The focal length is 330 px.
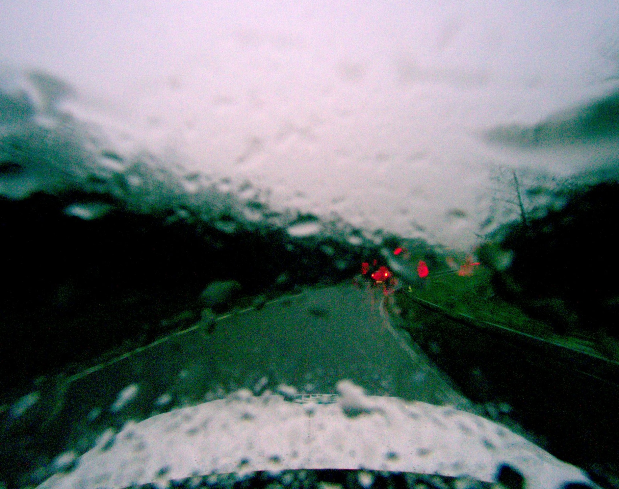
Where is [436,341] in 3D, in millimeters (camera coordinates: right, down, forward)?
(2520, 1925, 6465)

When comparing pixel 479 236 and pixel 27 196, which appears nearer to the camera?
pixel 27 196

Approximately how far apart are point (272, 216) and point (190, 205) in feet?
28.8

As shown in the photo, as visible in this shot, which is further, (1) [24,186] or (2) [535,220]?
(2) [535,220]

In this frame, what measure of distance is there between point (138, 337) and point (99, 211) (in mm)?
15342

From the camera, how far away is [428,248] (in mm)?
12452

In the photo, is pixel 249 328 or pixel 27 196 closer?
pixel 249 328

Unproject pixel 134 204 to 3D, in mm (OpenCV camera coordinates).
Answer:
(-10385, -2276, 19413)

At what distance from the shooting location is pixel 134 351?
577 cm

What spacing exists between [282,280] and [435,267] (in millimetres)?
23256

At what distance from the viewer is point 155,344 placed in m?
6.18

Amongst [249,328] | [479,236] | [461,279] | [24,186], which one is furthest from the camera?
[461,279]

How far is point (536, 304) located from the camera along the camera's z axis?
17.4 metres

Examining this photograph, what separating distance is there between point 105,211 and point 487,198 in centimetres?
2536

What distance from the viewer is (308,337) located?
7220mm

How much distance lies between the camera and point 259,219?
30.8 metres

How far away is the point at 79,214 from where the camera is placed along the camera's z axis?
1560 centimetres

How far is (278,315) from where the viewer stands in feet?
34.9

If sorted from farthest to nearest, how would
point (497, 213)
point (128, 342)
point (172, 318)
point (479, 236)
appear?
point (479, 236) → point (497, 213) → point (172, 318) → point (128, 342)

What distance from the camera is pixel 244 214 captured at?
29781mm

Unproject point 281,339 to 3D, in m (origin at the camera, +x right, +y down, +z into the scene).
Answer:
(-0.61, 2.00, 6.83)

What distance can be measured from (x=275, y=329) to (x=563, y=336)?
18.8 feet

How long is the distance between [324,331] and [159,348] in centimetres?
356
